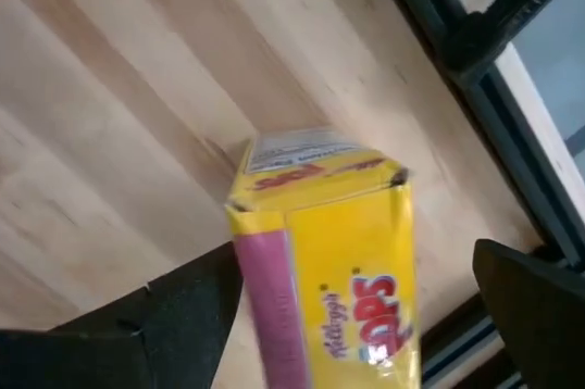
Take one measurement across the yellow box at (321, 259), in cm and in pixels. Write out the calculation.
Physical span ≈ 4.1 cm
Endpoints: (240, 264), (413, 255)
Apparent span = √((413 - 240)² + (264 - 255)²) = 173 px
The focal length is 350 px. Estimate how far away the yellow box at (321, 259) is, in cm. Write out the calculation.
Depth = focal length × physical span / apparent span = 350 × 4.1 / 173 = 8.3 cm
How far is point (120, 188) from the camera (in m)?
0.189
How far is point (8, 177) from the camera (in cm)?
17.8
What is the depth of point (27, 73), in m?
0.168
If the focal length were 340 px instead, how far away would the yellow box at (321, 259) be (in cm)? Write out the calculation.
Depth = focal length × physical span / apparent span = 340 × 4.1 / 173 = 8.1 cm
